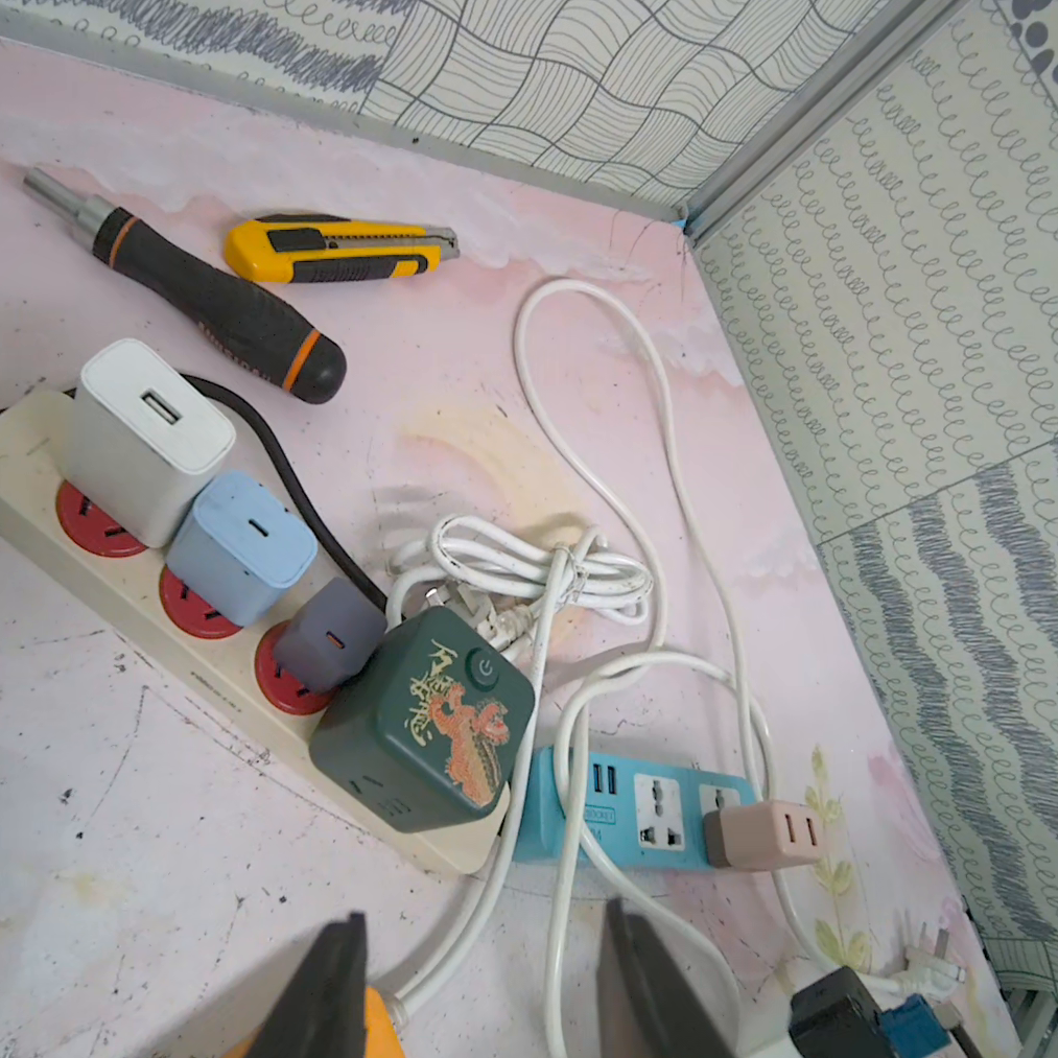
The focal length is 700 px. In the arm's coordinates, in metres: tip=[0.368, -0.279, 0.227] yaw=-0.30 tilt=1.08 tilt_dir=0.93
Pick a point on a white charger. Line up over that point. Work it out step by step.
White charger: at (146, 441)
Spot straight below the gripper: (166, 977)
Error right in the image ≈ -0.055 m
Error up in the image ≈ 0.136 m
Image right, in the arm's axes = (cos(yaw), sin(yaw)) = (cos(-0.30), sin(-0.30)) = (0.955, -0.296)
Image up, in the arm's axes = (-sin(yaw), cos(yaw)) = (0.296, 0.955)
Move = error right × image right + error up × image up = -0.055 × (0.955, -0.296) + 0.136 × (0.296, 0.955) = (-0.012, 0.146) m
Target = tip + move = (0.368, -0.279) + (-0.012, 0.146) = (0.356, -0.133) m
Length of the move = √((-0.012)² + 0.146²) = 0.146 m
Lined up before the move (within 0.02 m)? 0.146 ≥ 0.02, so no
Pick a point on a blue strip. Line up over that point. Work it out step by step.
Blue strip: at (648, 815)
Spot straight below the gripper: (166, 977)
Error right in the image ≈ 0.215 m
Error up in the image ≈ 0.070 m
Image right, in the arm's axes = (cos(yaw), sin(yaw)) = (cos(-0.30), sin(-0.30)) = (0.955, -0.296)
Image up, in the arm's axes = (-sin(yaw), cos(yaw)) = (0.296, 0.955)
Move = error right × image right + error up × image up = 0.215 × (0.955, -0.296) + 0.070 × (0.296, 0.955) = (0.226, 0.003) m
Target = tip + move = (0.368, -0.279) + (0.226, 0.003) = (0.594, -0.276) m
Length of the move = √(0.226² + 0.003²) = 0.226 m
Lined up before the move (within 0.02 m)? 0.226 ≥ 0.02, so no
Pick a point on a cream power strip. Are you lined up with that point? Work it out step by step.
Cream power strip: at (4, 455)
Spot straight below the gripper: (166, 977)
Error right in the image ≈ -0.095 m
Error up in the image ≈ 0.152 m
Image right, in the arm's axes = (cos(yaw), sin(yaw)) = (cos(-0.30), sin(-0.30)) = (0.955, -0.296)
Image up, in the arm's axes = (-sin(yaw), cos(yaw)) = (0.296, 0.955)
Move = error right × image right + error up × image up = -0.095 × (0.955, -0.296) + 0.152 × (0.296, 0.955) = (-0.046, 0.173) m
Target = tip + move = (0.368, -0.279) + (-0.046, 0.173) = (0.322, -0.106) m
Length of the move = √((-0.046)² + 0.173²) = 0.179 m
Lined up (within 0.02 m)? 0.179 ≥ 0.02, so no
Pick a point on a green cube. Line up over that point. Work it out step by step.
Green cube: at (425, 729)
Spot straight below the gripper: (166, 977)
Error right in the image ≈ 0.050 m
Error up in the image ≈ 0.069 m
Image right, in the arm's axes = (cos(yaw), sin(yaw)) = (cos(-0.30), sin(-0.30)) = (0.955, -0.296)
Image up, in the arm's axes = (-sin(yaw), cos(yaw)) = (0.296, 0.955)
Move = error right × image right + error up × image up = 0.050 × (0.955, -0.296) + 0.069 × (0.296, 0.955) = (0.068, 0.051) m
Target = tip + move = (0.368, -0.279) + (0.068, 0.051) = (0.436, -0.228) m
Length of the move = √(0.068² + 0.051²) = 0.085 m
Lined up before the move (within 0.02 m)? 0.085 ≥ 0.02, so no
